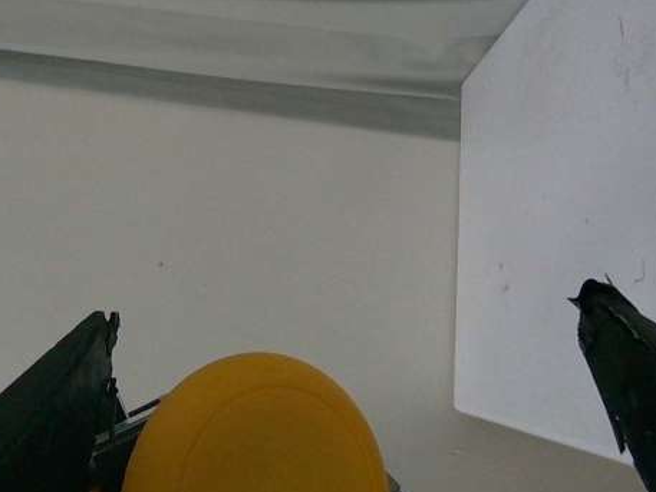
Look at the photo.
Which direction and how far sideways to align the fingertips with the yellow cap near (256, 446), in cm?
=> 1.1 cm left
